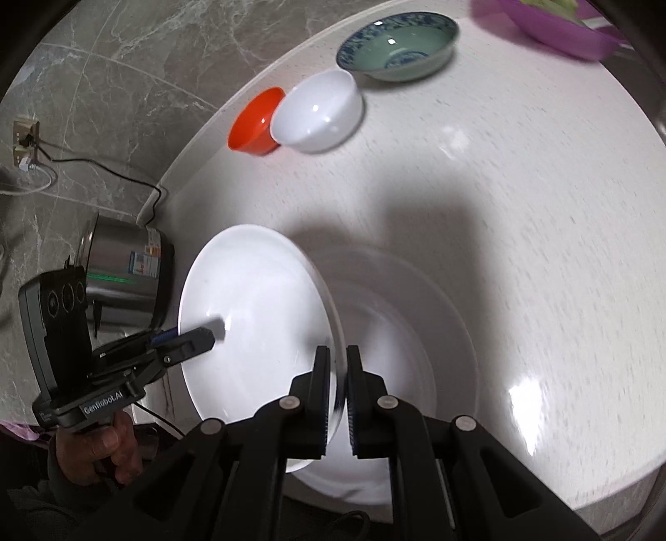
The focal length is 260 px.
<question>Is the counter @ (520, 208) further back in the scene than the steel rice cooker @ (125, 275)?
[1] Yes
[2] No</question>
<answer>[2] No</answer>
<question>Estimate how far from the lens the surface at (480, 375) is.
[1] 1.063 m
[2] 0.146 m
[3] 0.548 m
[4] 0.283 m</question>
<answer>[2] 0.146 m</answer>
<question>Relative to the camera, is the held plate @ (254, 316) nearer than the surface at (318, 140)?
[1] Yes
[2] No</question>
<answer>[1] Yes</answer>
<question>Which one is closer up, the surface at (293, 488) or the surface at (446, 257)?
[1] the surface at (293, 488)
[2] the surface at (446, 257)</question>
<answer>[2] the surface at (446, 257)</answer>
<question>I'd like to know the distance between the surface at (480, 375) and the held plate @ (254, 316).
[1] 0.345 m
[2] 0.168 m
[3] 0.082 m
[4] 0.708 m</question>
<answer>[2] 0.168 m</answer>
<question>how far is it the surface at (293, 488) to the steel rice cooker @ (125, 275)
[1] 0.415 m
[2] 0.774 m
[3] 0.223 m</question>
<answer>[1] 0.415 m</answer>
<question>Depth estimate for the surface at (412, 212), please.
[1] 0.192 m
[2] 0.100 m</question>
<answer>[1] 0.192 m</answer>
<question>What's the camera depth reading for the surface at (145, 197)?
[1] 0.860 m
[2] 0.475 m</question>
<answer>[2] 0.475 m</answer>
